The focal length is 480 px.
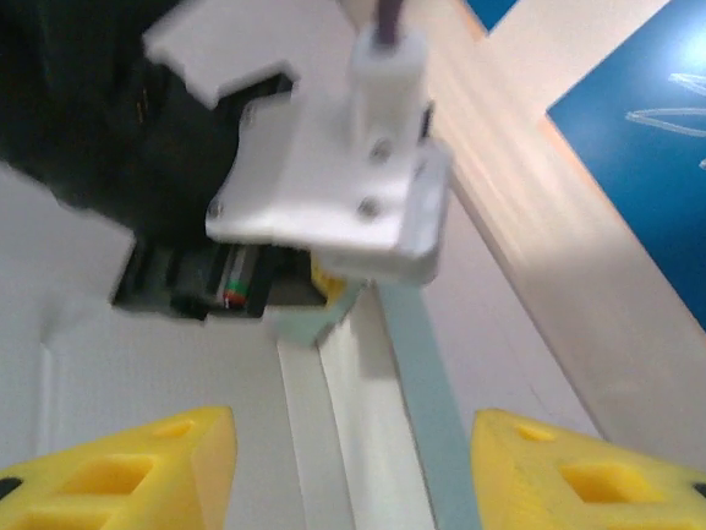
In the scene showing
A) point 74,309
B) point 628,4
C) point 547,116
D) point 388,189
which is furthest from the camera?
point 547,116

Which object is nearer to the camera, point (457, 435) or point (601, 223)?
point (457, 435)

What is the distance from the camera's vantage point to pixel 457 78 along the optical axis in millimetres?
610

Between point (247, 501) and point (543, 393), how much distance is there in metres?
0.324

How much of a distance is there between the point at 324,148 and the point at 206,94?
0.320 metres

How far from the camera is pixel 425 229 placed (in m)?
0.139

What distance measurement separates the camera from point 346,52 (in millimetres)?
627

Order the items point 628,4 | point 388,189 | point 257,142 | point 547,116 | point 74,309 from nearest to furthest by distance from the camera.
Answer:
point 388,189, point 257,142, point 74,309, point 628,4, point 547,116

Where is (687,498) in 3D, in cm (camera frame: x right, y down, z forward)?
(4.3, 3.0, 6.2)

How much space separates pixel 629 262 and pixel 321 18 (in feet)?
1.589

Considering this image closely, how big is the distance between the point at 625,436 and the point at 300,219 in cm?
50.8

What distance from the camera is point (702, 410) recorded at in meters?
0.455

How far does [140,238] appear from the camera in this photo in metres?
0.173

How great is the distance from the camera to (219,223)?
0.159 m

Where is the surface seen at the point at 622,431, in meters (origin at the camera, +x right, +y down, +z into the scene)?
(0.283, 0.175, 0.506)

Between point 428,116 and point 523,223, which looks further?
point 523,223

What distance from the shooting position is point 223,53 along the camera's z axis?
1.544 feet

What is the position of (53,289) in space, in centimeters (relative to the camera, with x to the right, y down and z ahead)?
(-16.6, 1.4, 26.3)

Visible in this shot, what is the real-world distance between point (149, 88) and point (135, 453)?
0.111 meters

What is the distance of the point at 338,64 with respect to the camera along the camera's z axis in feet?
1.950

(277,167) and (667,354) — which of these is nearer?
(277,167)

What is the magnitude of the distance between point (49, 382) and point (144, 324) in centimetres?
5.8

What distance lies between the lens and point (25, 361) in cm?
23.7
